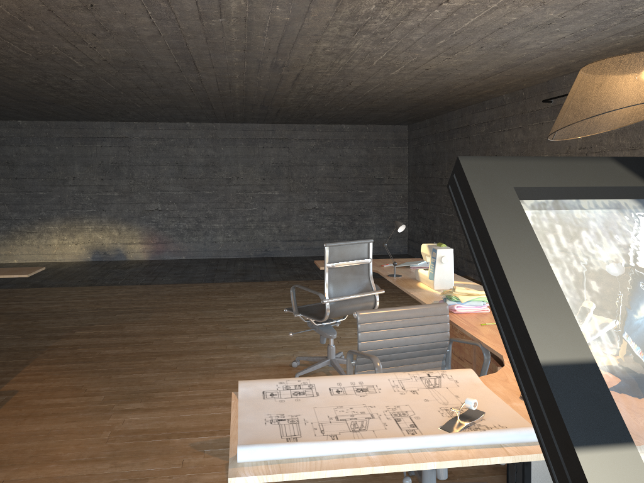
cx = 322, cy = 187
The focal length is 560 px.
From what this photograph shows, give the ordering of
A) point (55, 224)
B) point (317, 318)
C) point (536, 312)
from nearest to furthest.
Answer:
point (536, 312) < point (317, 318) < point (55, 224)

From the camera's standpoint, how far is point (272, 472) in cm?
136

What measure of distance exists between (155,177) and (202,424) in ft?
25.5

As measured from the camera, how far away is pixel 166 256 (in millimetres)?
10542

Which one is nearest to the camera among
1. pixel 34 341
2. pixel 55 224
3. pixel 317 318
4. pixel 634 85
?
pixel 634 85

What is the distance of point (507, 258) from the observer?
0.71 ft

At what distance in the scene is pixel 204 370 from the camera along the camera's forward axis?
422 cm

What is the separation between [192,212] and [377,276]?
3.95 m

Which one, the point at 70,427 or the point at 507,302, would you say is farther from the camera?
the point at 70,427

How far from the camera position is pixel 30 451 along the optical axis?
297 cm

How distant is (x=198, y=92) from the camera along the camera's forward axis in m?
6.85

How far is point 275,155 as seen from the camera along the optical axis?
425 inches

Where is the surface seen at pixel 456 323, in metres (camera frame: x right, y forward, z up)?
(0.67, 2.75, -0.67)

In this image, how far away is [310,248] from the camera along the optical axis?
10.9m

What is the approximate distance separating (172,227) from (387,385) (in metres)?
9.16

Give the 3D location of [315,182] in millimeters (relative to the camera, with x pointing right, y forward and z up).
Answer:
(-130, 10929, 96)

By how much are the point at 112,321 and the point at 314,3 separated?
3992 mm

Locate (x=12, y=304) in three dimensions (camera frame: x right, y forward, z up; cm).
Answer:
(-360, 646, -136)

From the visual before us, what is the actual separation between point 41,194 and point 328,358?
8.10 metres

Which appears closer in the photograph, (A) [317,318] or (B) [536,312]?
(B) [536,312]

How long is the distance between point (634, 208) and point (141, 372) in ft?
26.8

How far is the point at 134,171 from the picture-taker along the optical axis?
10431 millimetres
